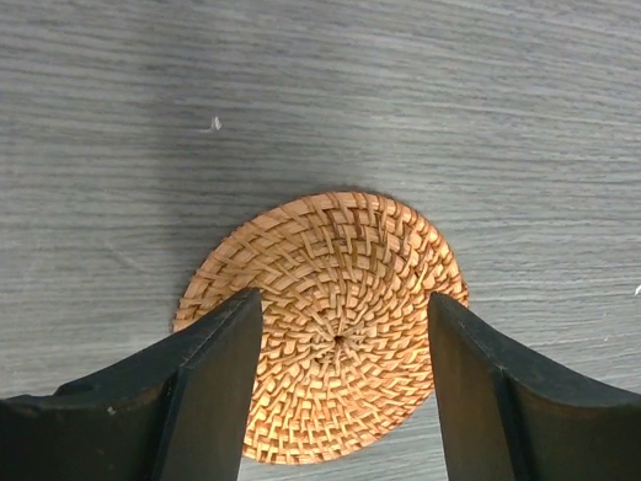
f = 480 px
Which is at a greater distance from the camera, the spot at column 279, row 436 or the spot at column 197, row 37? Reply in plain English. It would be the spot at column 279, row 436.
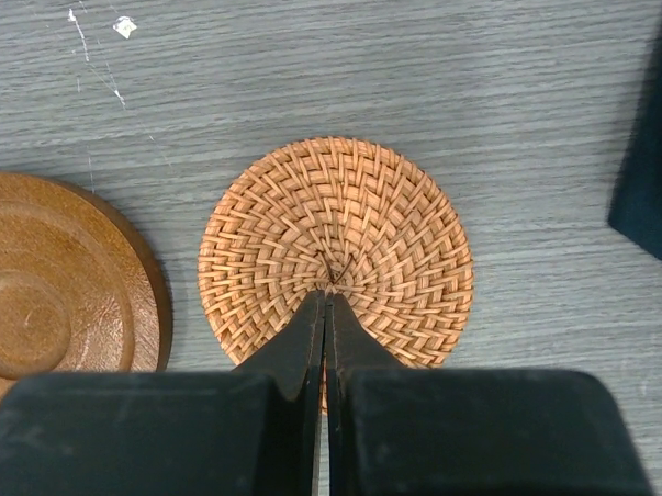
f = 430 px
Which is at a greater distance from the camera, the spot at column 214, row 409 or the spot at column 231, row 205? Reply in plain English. It would be the spot at column 231, row 205.
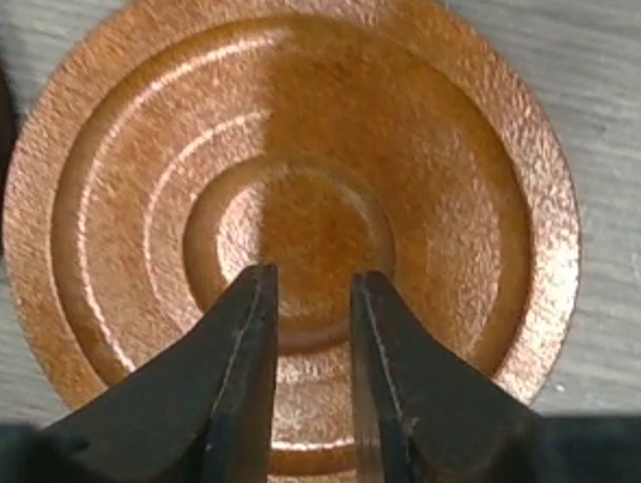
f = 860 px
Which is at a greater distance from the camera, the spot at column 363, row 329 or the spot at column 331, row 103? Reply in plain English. It would be the spot at column 331, row 103.
